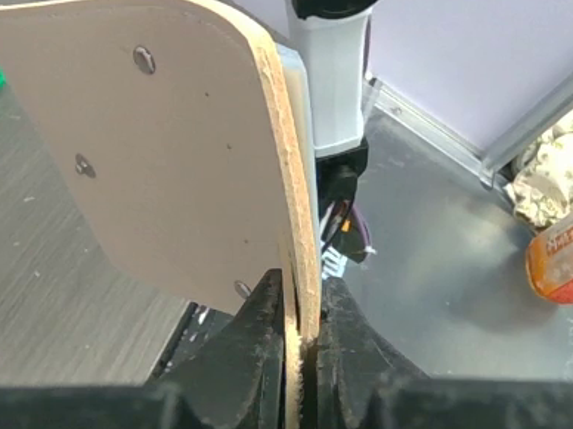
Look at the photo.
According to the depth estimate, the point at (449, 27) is 84.5 centimetres from the camera.
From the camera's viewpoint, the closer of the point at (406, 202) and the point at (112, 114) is the point at (112, 114).
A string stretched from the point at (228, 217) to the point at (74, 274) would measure 45.5 centimetres.
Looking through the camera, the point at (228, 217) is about 15.7 centimetres away.
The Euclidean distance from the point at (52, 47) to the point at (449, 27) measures 75.8 centimetres.
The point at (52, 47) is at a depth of 17.2 centimetres.
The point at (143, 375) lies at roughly 55.6 centimetres from the camera.
